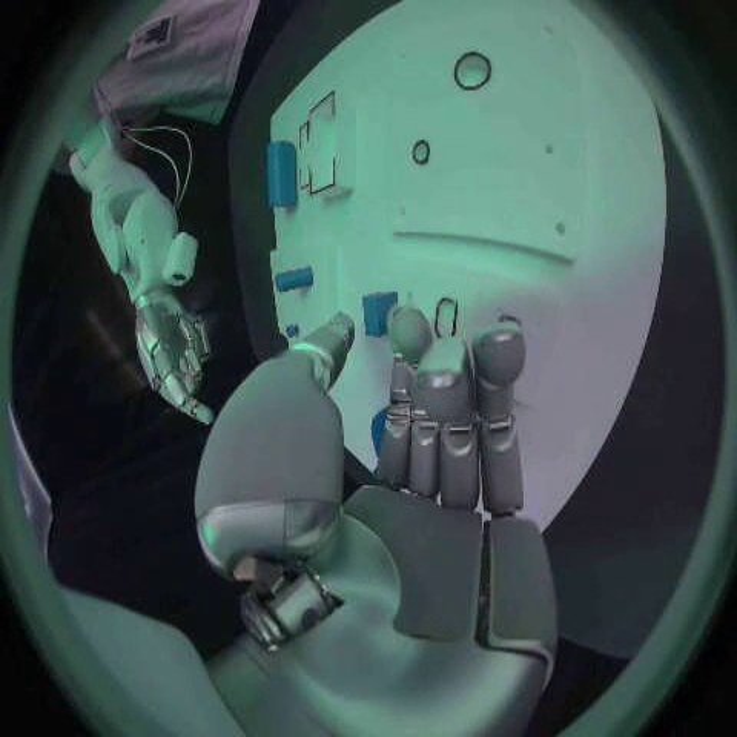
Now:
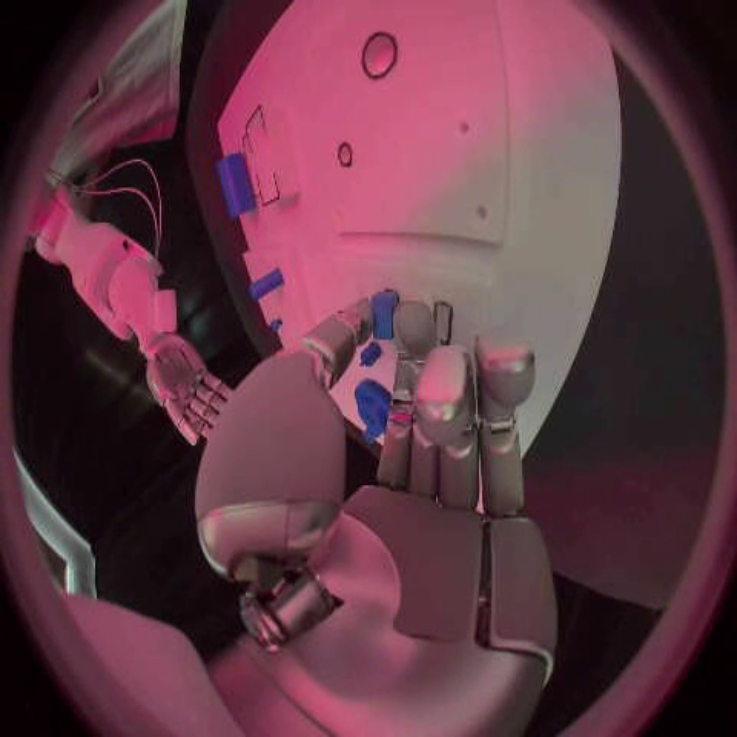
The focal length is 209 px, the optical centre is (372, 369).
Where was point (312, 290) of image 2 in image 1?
[345, 296]
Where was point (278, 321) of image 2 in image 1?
[295, 327]
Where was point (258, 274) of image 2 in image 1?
[283, 270]
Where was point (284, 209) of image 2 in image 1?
[331, 205]
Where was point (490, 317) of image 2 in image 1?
[555, 337]
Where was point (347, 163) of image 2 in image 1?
[422, 160]
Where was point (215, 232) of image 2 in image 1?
[241, 229]
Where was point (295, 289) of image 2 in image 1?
[324, 291]
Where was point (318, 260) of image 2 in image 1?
[362, 261]
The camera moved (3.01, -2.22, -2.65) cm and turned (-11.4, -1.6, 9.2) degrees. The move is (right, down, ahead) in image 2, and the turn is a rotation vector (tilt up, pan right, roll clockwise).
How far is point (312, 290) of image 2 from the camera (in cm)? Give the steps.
In image 1: (345, 296)
Lens distortion: too large to triangulate
Depth ≈ 20.4 cm
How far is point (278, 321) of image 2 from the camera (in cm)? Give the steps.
In image 1: (295, 327)
Lens distortion: small
Corrected for the turn = (295, 327) rotated by (11.4, 1.6, -9.2) degrees = (288, 296)
Disparity in y = 296 − 321 = -25 px
Pixels from centre = 296 − 369 = -73 px
Depth = (focal length × move down − pixels from centre × move ahead) ÷ disparity = (209 × (-2.22) − (-73) × (-2.65)) ÷ (-25) = (-463.98 − 193.45) ÷ (-25) = -657.43 ÷ (-25) = 26.3 cm
